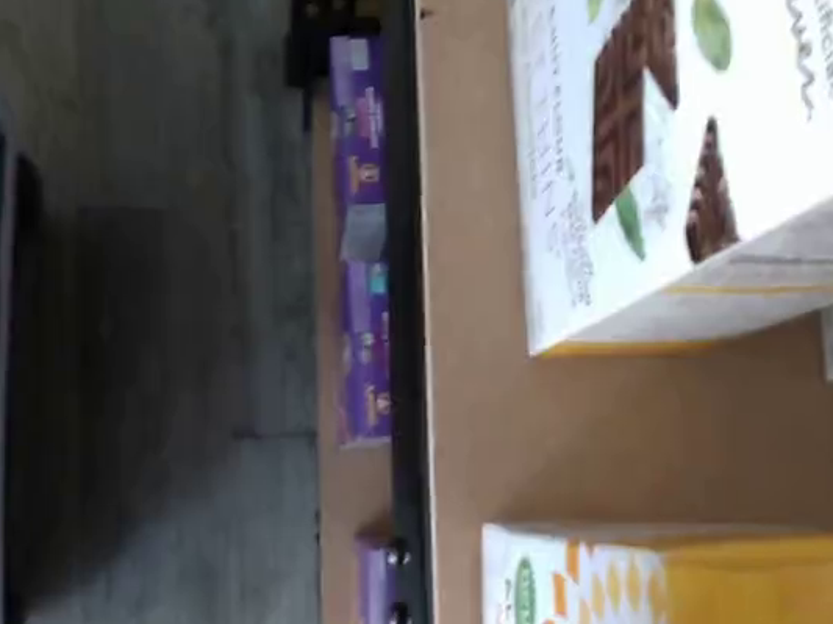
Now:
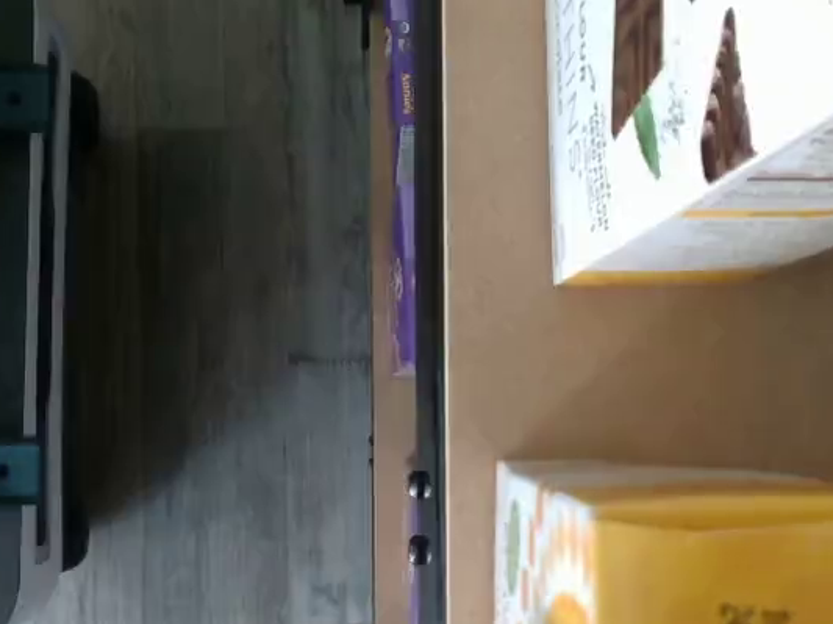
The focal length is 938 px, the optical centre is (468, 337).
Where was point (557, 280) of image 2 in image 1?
[532, 351]
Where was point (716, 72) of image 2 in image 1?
[700, 170]
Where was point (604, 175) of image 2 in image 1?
[584, 256]
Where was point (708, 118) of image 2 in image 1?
[693, 208]
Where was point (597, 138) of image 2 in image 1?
[577, 222]
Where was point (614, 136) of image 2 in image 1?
[595, 221]
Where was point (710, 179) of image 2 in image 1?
[695, 260]
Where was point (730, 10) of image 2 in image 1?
[712, 118]
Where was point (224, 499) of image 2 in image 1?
[164, 582]
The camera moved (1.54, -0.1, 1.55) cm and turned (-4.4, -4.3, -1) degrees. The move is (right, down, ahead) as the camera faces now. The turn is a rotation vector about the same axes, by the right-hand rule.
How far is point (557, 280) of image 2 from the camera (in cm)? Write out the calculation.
In image 1: (532, 351)
Lens distortion: small
With the camera's turn undone = (532, 351) rotated by (4.4, 4.3, 1) degrees = (604, 280)
Shift in x = 604 - 557 = 47 px
Pixels from centre = 604 - 468 = 136 px
Depth = (focal length * move right - pixels from centre * move ahead) / shift = (938 * 1.54 - 136 * 1.55) / 47 = (1444.52 - 210.8) / 47 = 1233.72 / 47 = 26.2 cm
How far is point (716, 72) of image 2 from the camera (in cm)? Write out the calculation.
In image 1: (700, 170)
Lens distortion: small
With the camera's turn undone = (700, 170) rotated by (4.4, 4.3, 1) degrees = (785, 95)
Shift in x = 785 - 716 = 69 px
Pixels from centre = 785 - 468 = 317 px
Depth = (focal length * move right - pixels from centre * move ahead) / shift = (938 * 1.54 - 317 * 1.55) / 69 = (1444.52 - 491.35) / 69 = 953.17 / 69 = 13.8 cm
